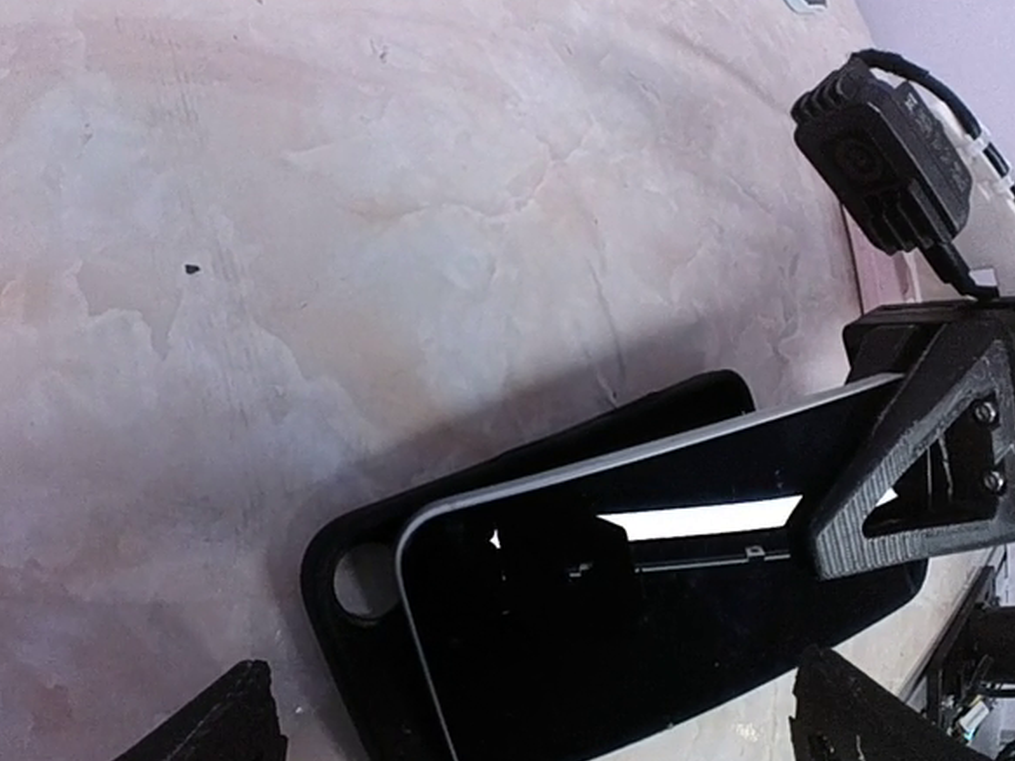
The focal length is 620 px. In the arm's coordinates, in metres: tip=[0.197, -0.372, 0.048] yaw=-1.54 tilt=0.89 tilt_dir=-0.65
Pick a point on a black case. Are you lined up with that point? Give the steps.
Black case: at (331, 643)
Where the gripper would land if it went straight down: (452, 667)
Error right in the image ≈ -0.022 m
Error up in the image ≈ 0.005 m
Image right, in the arm's axes = (cos(yaw), sin(yaw)) = (cos(-1.54), sin(-1.54)) = (0.031, -1.000)
Image up, in the arm's axes = (-sin(yaw), cos(yaw)) = (1.000, 0.031)
Move = error right · image right + error up · image up = -0.022 · (0.031, -1.000) + 0.005 · (1.000, 0.031) = (0.004, 0.022) m
Goal = tip + move = (0.197, -0.372) + (0.004, 0.022) = (0.201, -0.350) m
Distance to move = √(0.004² + 0.022²) = 0.022 m
Lined up (within 0.02 m)? 0.022 ≥ 0.02, so no
